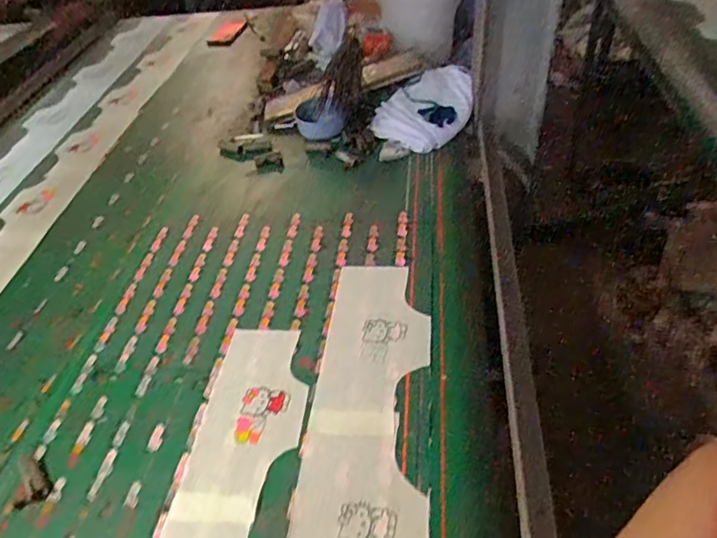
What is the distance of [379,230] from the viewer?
3.140ft

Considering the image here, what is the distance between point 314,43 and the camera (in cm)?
142.0

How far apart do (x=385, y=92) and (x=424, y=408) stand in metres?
0.731

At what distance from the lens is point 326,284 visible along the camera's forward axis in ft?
2.902

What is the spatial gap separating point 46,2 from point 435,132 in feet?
6.483

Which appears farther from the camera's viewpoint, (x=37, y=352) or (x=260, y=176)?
(x=260, y=176)

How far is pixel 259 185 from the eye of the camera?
3.656 feet

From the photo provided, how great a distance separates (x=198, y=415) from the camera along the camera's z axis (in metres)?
0.738

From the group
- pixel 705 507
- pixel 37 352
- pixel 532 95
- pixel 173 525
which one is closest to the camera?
pixel 705 507

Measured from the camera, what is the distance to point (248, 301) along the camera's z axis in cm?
87.0

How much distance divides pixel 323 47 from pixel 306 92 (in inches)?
9.20

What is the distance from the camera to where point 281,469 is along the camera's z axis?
0.666 metres

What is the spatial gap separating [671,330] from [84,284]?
1.108m

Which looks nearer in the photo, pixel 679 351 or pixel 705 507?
pixel 705 507

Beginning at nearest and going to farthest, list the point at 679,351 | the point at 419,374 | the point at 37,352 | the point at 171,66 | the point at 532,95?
the point at 419,374 → the point at 37,352 → the point at 532,95 → the point at 679,351 → the point at 171,66

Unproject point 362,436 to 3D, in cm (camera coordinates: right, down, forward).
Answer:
(0.5, 21.1, 68.8)

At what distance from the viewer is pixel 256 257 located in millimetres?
945

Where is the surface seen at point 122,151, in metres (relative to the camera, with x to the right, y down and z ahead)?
(-0.542, -0.271, 1.259)

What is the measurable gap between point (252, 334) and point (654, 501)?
0.560 meters

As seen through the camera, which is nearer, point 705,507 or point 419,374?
point 705,507

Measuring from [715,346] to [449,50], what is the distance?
3.556 feet

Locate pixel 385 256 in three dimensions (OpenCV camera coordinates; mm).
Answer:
(46, -20, 911)

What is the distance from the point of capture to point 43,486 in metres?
0.668
